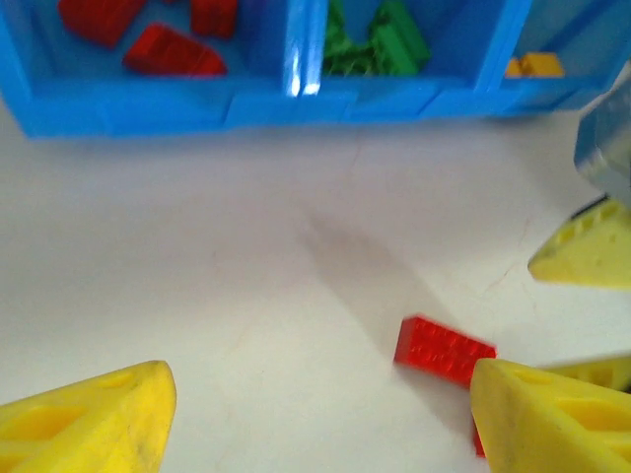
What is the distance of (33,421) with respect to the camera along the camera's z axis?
7.0 centimetres

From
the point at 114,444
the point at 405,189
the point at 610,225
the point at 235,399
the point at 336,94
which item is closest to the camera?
the point at 114,444

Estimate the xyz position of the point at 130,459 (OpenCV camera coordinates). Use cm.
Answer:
(-3.6, 4.4, 7.5)

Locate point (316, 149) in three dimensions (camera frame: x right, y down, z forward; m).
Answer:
(0.001, -0.066, 0.296)

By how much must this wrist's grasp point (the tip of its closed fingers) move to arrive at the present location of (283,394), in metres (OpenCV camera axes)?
(-0.021, 0.059, 0.135)

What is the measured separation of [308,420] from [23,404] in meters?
0.182

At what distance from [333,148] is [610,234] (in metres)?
0.185

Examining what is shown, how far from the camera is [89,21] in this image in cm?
25.1

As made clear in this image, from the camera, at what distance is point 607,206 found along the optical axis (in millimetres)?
193

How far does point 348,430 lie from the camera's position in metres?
0.232

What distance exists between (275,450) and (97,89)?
0.713 ft

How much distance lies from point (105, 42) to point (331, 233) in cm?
20.2

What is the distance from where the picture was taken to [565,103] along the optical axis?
356 millimetres

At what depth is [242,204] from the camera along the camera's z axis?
0.860ft

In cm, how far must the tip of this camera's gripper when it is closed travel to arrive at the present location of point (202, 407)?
14.8

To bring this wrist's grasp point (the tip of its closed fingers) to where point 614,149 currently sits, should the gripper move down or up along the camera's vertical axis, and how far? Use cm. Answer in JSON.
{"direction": "up", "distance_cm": 6.1}

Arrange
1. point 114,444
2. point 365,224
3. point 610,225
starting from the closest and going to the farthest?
point 114,444
point 610,225
point 365,224

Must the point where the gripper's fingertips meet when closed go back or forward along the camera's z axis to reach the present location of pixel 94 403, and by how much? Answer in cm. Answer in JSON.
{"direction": "back", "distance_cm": 2.2}

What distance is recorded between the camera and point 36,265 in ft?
0.697

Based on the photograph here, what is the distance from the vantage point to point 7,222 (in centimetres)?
21.5

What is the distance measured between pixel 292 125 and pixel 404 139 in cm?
9.8

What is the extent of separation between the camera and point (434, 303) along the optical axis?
28.1cm

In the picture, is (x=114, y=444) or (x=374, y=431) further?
(x=374, y=431)

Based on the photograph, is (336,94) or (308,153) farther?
(308,153)

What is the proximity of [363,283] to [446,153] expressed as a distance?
0.148 meters

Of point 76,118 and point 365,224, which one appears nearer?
point 76,118

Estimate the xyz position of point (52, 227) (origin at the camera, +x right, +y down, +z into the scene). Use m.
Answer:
(-0.152, -0.005, 0.221)
